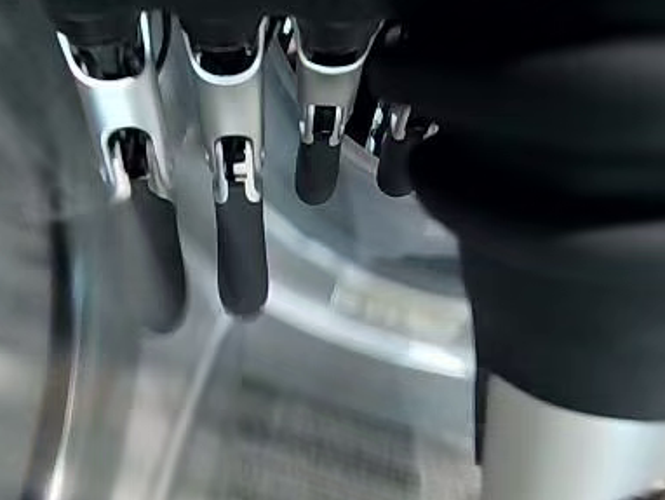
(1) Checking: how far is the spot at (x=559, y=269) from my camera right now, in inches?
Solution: 2.4 inches.
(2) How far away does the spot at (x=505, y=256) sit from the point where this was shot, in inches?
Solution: 2.6 inches.
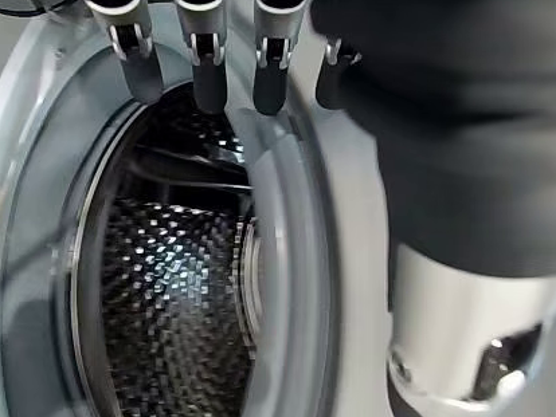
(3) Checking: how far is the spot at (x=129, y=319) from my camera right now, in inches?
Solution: 21.9 inches.
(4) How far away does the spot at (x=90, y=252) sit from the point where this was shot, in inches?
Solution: 18.0 inches.
